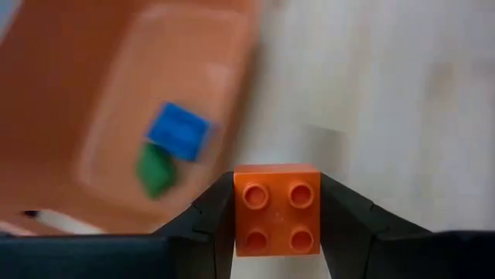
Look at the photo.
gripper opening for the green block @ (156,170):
2.8 centimetres
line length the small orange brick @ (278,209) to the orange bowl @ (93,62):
20.7 centimetres
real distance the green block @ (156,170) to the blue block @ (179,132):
3.2 centimetres
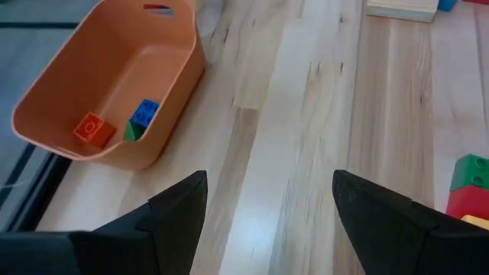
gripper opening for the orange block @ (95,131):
4.0 centimetres
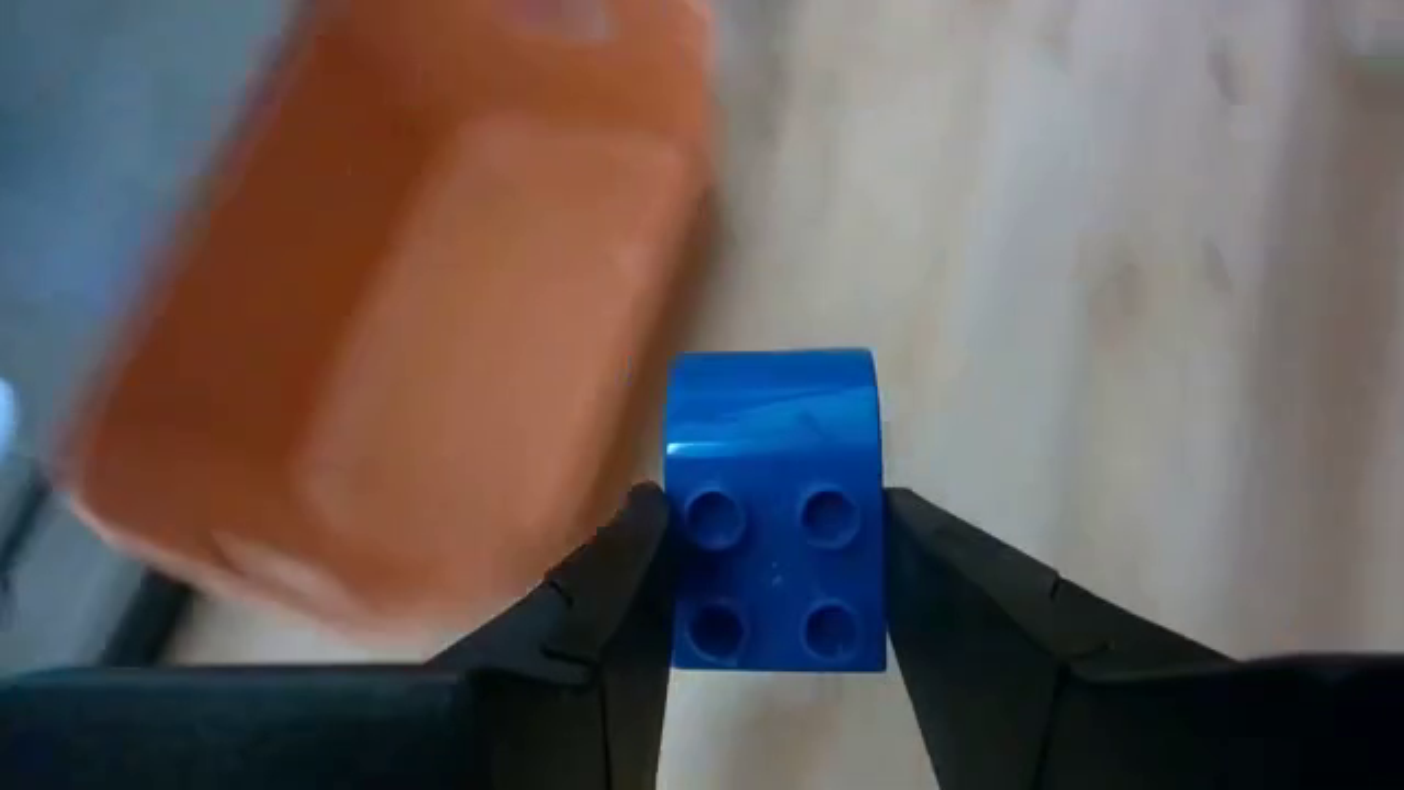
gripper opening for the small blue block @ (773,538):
2.9 centimetres
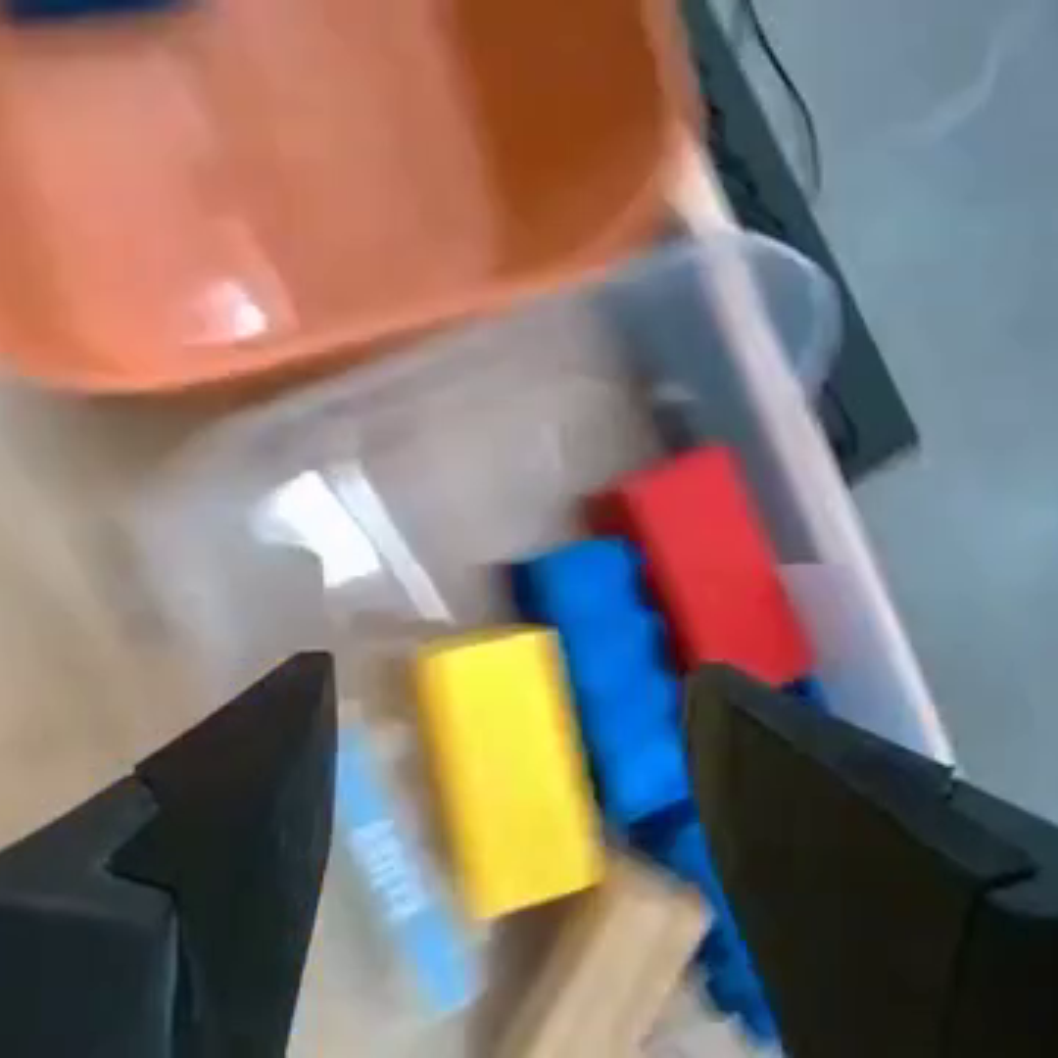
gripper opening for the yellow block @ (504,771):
3.4 centimetres
